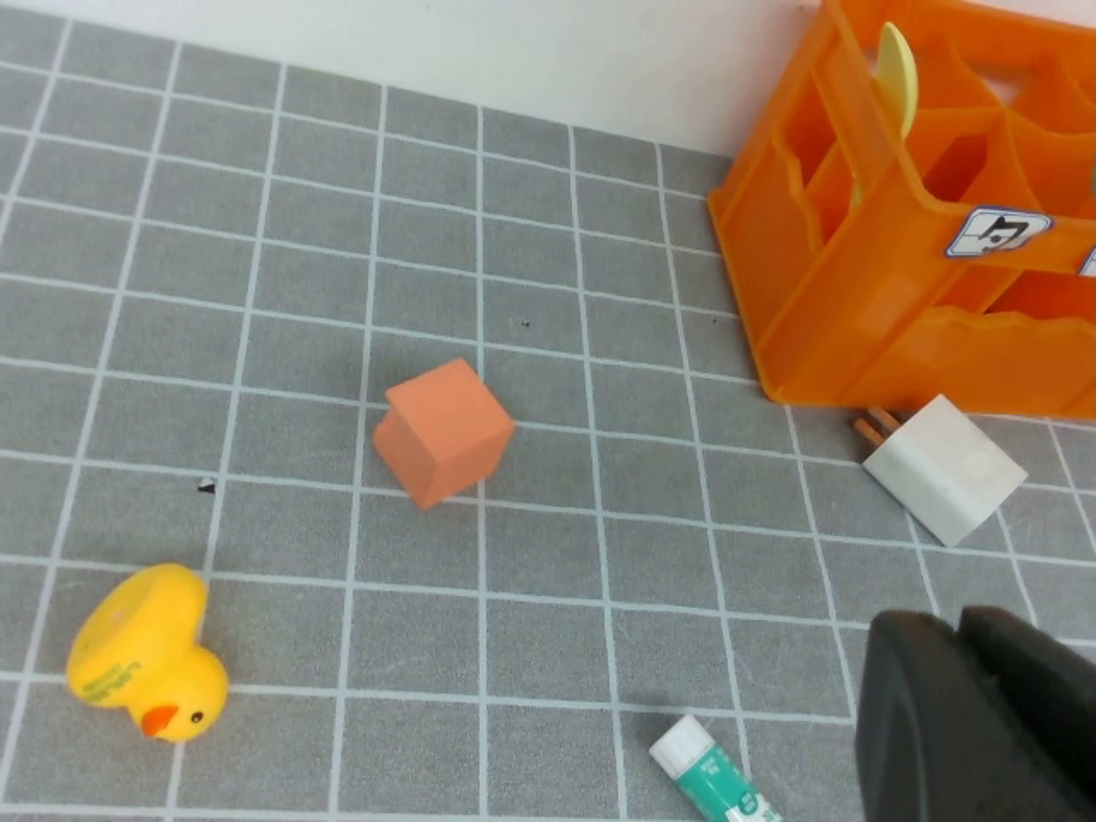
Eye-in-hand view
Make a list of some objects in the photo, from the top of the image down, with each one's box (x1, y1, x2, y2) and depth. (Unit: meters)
orange plastic organizer: [709, 0, 1096, 418], 0.408 m
yellow spoon: [851, 22, 918, 207], 0.389 m
orange cube: [373, 360, 514, 509], 0.378 m
white power adapter: [856, 396, 1028, 546], 0.449 m
yellow rubber duck: [67, 563, 228, 742], 0.302 m
glue stick: [649, 716, 783, 822], 0.353 m

